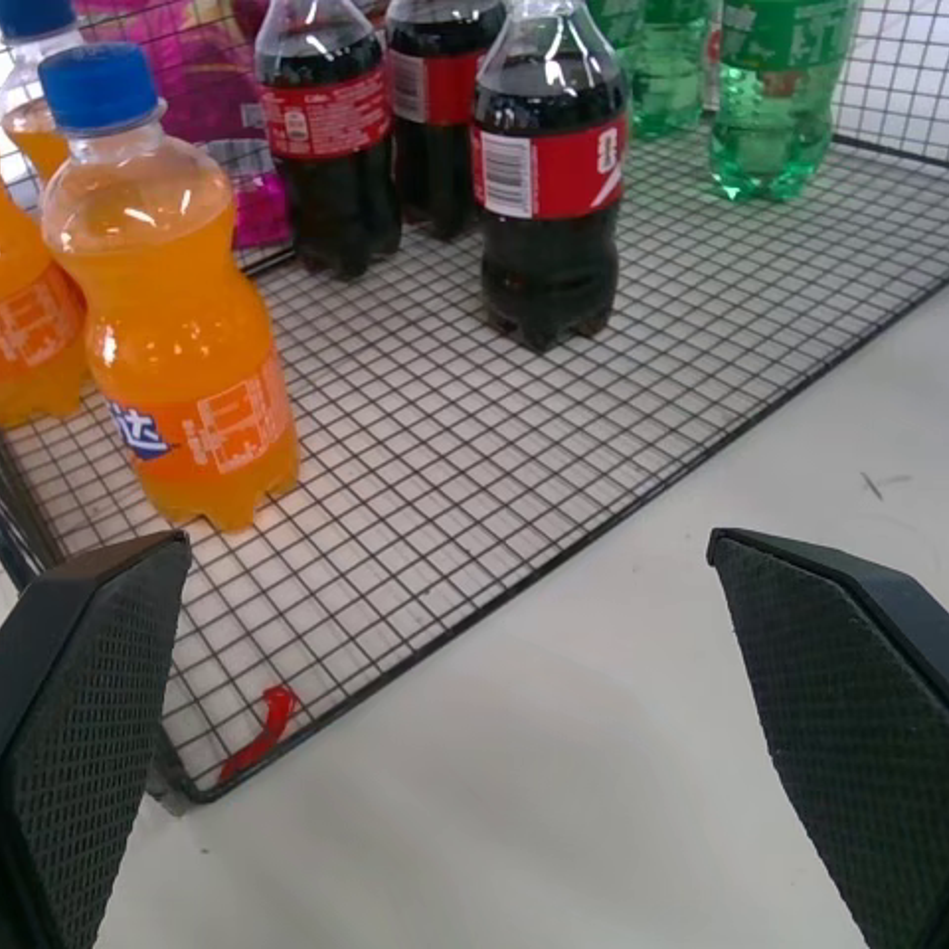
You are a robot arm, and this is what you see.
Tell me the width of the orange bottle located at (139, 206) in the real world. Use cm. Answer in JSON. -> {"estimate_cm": 4.8}
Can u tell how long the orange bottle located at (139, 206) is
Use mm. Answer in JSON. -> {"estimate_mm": 164}
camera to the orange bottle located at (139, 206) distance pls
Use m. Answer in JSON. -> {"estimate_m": 0.223}
